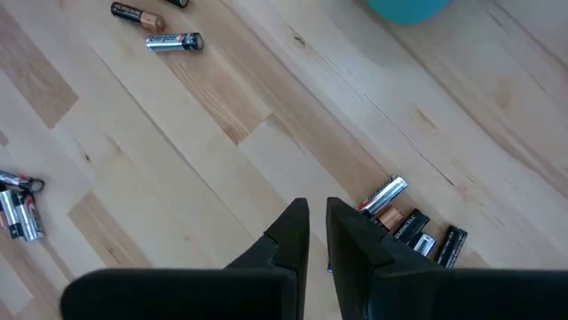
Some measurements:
1. I need to know whether the black-and-copper cylindrical battery @ (9,196) is less than 60 centimeters from the hand's fingertips.
[A] No
[B] Yes
B
